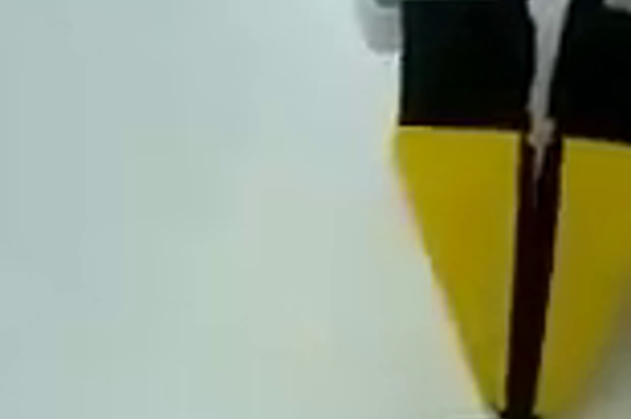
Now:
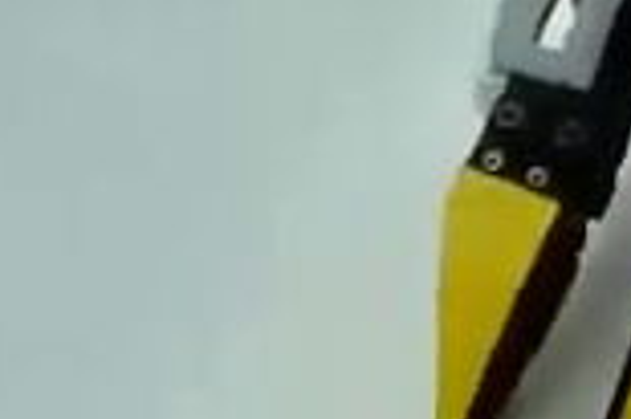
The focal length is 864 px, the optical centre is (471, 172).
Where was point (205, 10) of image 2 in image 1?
out of view
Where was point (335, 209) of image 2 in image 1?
out of view
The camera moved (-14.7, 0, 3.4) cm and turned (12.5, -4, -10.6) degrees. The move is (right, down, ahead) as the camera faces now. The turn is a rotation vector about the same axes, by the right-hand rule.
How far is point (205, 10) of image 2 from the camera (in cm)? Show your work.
In image 1: out of view, so can't triangulate
Estimated depth: about 29.0 cm
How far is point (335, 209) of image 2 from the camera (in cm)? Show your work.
In image 1: out of view, so can't triangulate
Estimated depth: about 19.1 cm
